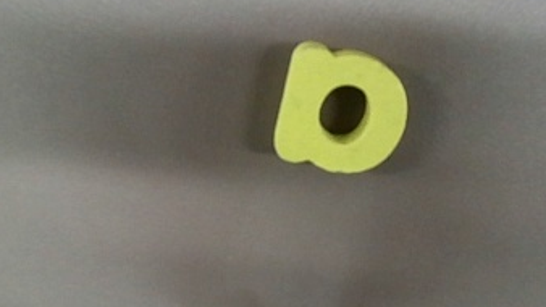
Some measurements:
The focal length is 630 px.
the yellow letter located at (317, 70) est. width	2.5 centimeters
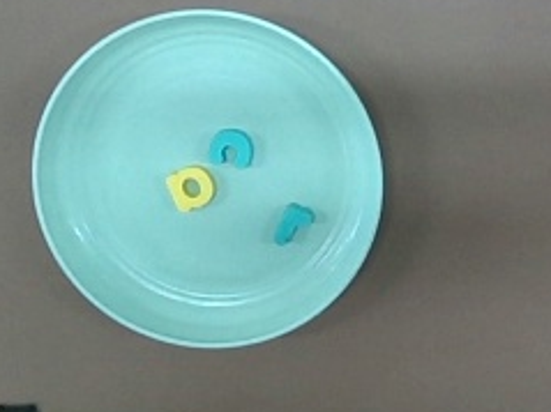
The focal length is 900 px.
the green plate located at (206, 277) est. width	19.6 centimeters
